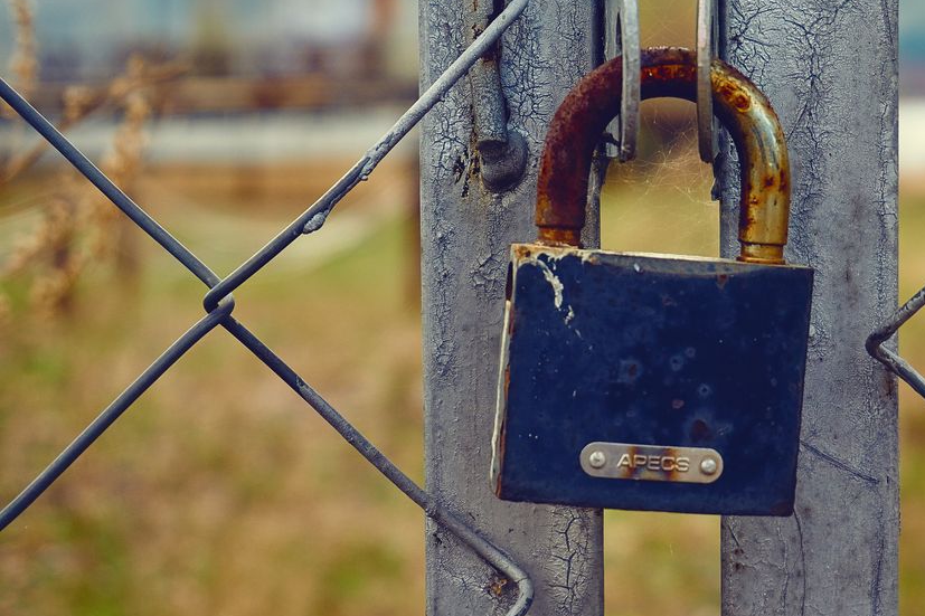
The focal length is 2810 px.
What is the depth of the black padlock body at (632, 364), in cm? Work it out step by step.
Edge pixels: (500, 380), (804, 380)
Actual size: about 6.4 cm
Size in the image = 804 - 500 = 304 px
Distance from the camera = focal length * actual size / size in the image = 2810 * 6.4 / 304 = 59.2 cm
